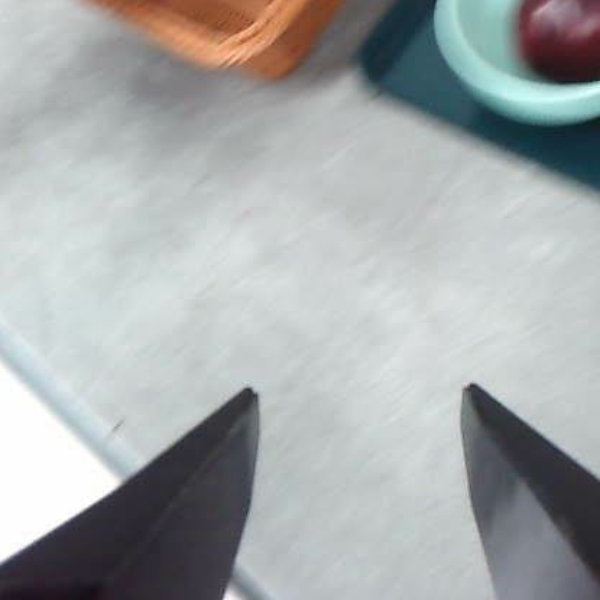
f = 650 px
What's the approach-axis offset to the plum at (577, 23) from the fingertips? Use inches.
9.0in forward.
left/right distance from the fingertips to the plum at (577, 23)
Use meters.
Best guess: 0.105m to the right.
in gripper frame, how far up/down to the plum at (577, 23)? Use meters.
Move 0.060m up.
